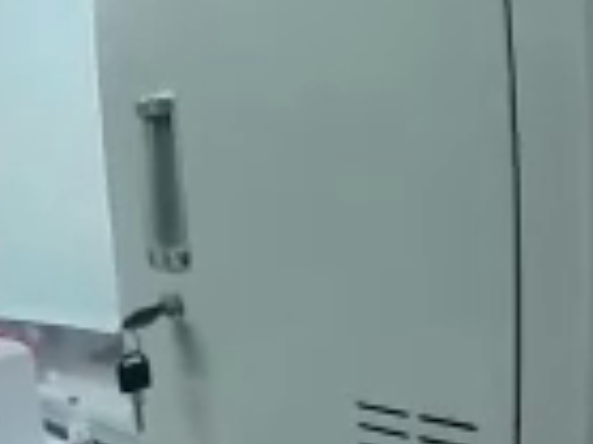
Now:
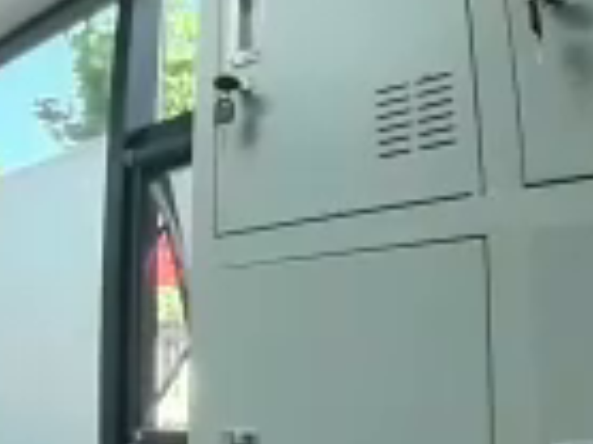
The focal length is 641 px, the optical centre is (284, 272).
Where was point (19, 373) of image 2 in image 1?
[44, 175]
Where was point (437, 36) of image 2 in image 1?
out of view
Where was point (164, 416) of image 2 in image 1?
hidden
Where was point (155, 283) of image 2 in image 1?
hidden
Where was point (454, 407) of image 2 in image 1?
out of view
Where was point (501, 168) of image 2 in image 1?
out of view
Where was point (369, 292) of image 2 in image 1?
out of view
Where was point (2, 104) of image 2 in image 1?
out of view
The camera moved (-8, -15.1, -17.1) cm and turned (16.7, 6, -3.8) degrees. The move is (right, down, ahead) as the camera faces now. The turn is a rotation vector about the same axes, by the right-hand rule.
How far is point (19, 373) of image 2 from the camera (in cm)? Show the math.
Same point in image 1: (44, 175)
Lens distortion: too large to triangulate
Depth by eye ≈ 219.4 cm
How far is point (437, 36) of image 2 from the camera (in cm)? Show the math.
Same point in image 1: out of view, so can't triangulate
Depth by eye ≈ 51.6 cm
